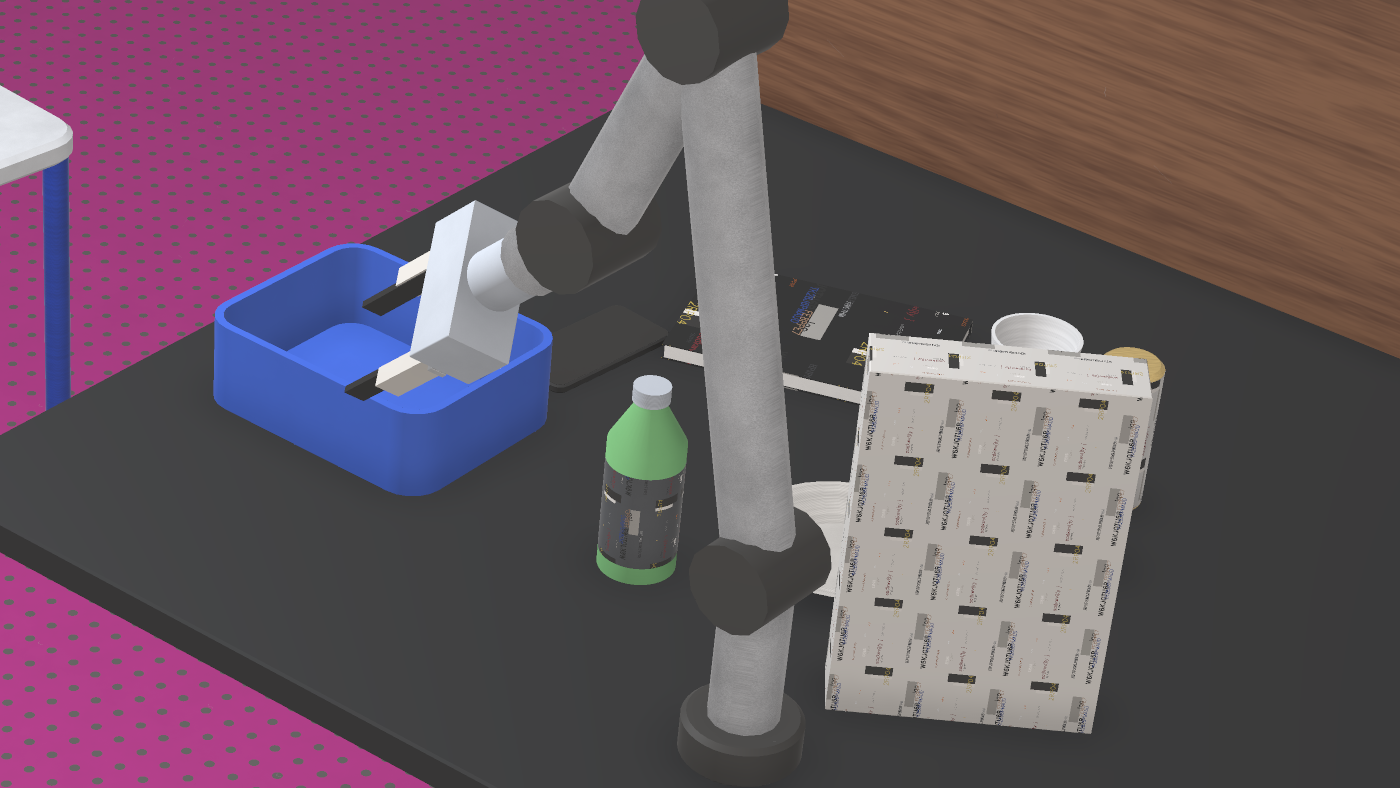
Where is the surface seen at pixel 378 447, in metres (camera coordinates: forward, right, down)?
(2.751, -0.259, 0.043)

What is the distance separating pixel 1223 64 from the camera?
3086 mm

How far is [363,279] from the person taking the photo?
2.96 metres

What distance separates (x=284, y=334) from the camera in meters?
2.92

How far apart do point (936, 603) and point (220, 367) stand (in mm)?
679

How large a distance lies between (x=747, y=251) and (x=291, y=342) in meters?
0.74

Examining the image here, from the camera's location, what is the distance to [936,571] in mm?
2496

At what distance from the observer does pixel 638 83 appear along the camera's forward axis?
2289mm

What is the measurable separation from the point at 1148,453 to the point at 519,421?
1.705 feet

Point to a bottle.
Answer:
[643, 488]

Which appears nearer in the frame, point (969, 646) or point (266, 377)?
point (969, 646)

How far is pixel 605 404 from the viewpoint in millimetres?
2908

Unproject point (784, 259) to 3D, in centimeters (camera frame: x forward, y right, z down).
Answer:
(315.2, 7.8, -12.4)

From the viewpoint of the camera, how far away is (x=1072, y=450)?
2438mm

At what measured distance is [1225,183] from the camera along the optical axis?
10.282ft

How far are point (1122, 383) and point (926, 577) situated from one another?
0.21 m

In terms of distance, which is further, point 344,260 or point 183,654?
point 183,654

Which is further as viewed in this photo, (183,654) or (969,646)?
(183,654)
